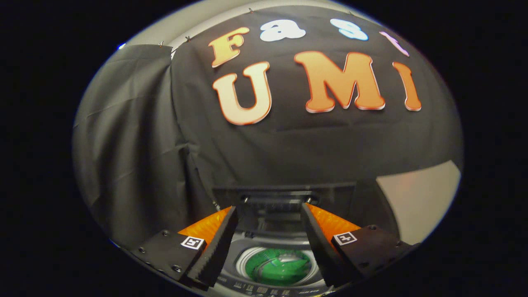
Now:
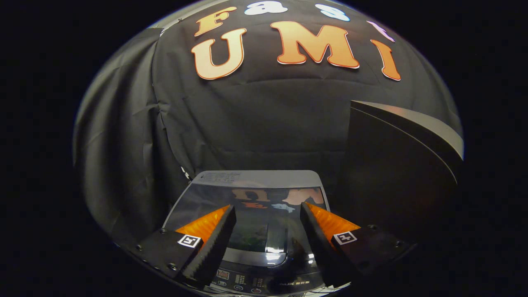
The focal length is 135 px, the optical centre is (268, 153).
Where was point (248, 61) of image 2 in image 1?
[276, 107]
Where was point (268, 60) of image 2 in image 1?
[297, 106]
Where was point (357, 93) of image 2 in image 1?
[381, 134]
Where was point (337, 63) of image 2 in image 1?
[364, 105]
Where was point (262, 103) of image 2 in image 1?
[293, 151]
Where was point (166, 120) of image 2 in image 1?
[197, 160]
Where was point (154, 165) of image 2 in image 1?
[186, 201]
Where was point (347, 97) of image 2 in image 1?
[372, 140]
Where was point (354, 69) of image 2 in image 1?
[380, 110]
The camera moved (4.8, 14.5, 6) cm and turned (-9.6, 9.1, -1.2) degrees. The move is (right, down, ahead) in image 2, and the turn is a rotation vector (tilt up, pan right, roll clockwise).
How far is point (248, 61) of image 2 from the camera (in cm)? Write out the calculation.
Match in image 1: (276, 107)
Lens distortion: too large to triangulate
Depth ≈ 47.4 cm
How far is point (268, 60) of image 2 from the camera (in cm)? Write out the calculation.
Match in image 1: (297, 106)
Lens distortion: too large to triangulate
Depth ≈ 45.9 cm
